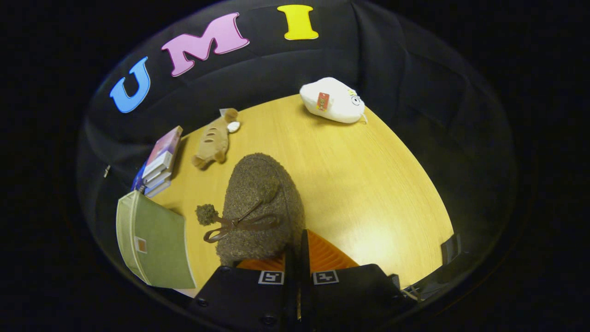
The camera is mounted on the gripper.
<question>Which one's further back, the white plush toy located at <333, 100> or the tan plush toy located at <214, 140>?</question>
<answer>tan plush toy</answer>
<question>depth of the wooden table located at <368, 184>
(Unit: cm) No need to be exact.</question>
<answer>29</answer>
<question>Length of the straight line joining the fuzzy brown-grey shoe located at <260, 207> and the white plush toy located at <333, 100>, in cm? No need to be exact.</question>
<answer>33</answer>
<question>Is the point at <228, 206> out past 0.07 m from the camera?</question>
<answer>Yes.</answer>
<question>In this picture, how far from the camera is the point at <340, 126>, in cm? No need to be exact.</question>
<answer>42</answer>
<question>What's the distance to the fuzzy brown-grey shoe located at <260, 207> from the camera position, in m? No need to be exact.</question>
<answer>0.12</answer>
